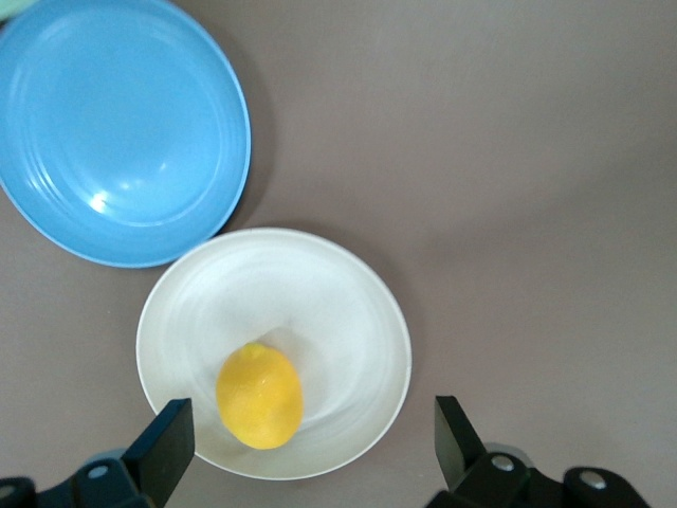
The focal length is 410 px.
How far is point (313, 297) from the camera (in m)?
0.336
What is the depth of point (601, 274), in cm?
33.1
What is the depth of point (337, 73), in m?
0.307
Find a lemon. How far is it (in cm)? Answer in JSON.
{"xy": [259, 396], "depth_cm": 29.8}
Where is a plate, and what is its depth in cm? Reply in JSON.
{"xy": [288, 290], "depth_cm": 33.7}
